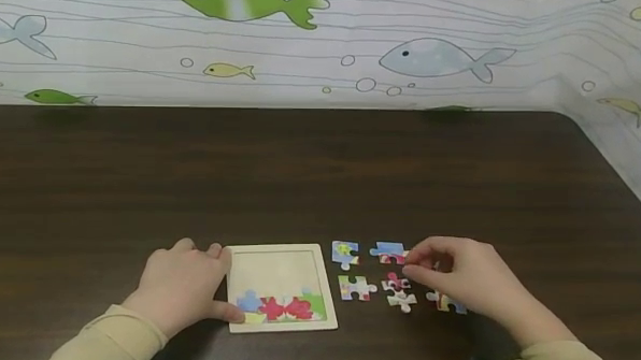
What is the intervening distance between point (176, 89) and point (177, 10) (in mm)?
146

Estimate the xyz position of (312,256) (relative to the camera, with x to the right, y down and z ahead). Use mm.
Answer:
(-12, 97, 588)

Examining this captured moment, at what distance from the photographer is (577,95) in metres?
0.80

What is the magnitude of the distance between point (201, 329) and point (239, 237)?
0.406ft

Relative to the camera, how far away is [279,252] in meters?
0.58

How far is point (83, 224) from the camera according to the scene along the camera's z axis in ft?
1.81

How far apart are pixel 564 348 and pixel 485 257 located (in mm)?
100

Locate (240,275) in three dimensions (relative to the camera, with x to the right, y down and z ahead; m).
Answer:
(-0.089, 0.117, 0.556)

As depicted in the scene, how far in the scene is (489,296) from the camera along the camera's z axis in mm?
496

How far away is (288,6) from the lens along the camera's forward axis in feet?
1.91

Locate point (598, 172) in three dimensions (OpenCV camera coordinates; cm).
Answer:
(37.9, -1.5, 77.4)

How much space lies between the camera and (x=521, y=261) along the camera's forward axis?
65.2cm

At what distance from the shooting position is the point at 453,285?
1.702 ft

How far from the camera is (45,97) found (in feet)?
2.18

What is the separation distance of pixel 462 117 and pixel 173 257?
0.56m

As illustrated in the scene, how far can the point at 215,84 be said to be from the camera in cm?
67.9
